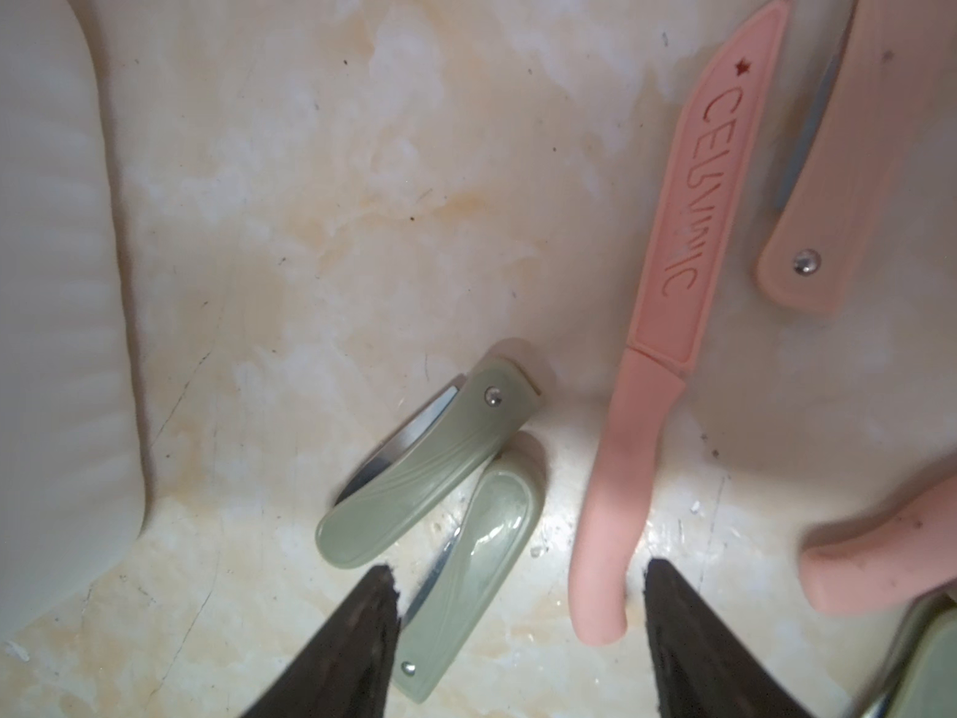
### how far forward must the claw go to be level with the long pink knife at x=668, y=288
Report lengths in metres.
0.049 metres along the approach axis.

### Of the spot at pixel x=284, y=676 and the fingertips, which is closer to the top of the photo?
The fingertips are nearer the top of the photo than the spot at pixel x=284, y=676.

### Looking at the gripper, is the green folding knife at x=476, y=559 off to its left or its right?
Left, no doubt.

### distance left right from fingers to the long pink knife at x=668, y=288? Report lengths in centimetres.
4.3 centimetres right, approximately.

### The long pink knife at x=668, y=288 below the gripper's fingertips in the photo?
No.

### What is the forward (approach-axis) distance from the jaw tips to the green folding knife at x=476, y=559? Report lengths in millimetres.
Close to 35 millimetres.

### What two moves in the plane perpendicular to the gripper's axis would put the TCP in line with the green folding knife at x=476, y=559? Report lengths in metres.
It's 0.013 metres left and 0.031 metres down.

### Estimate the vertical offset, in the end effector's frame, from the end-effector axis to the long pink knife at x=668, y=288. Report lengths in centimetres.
It's 5.4 centimetres up.

